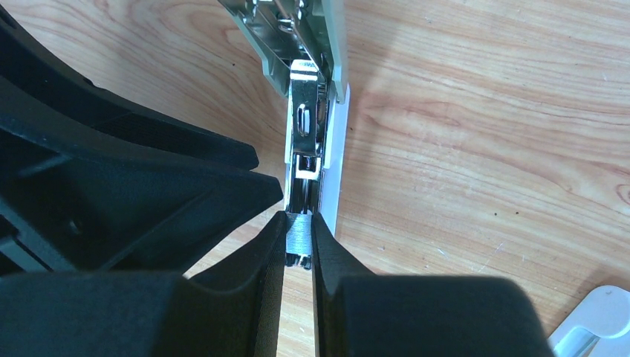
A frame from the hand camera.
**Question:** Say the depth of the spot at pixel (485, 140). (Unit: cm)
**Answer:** 15.7

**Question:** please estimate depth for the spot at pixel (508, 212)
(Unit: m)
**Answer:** 0.165

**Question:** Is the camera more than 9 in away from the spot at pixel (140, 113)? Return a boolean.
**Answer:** false

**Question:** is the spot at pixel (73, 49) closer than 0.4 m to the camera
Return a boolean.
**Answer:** true

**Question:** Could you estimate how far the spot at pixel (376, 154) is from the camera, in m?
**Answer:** 0.170

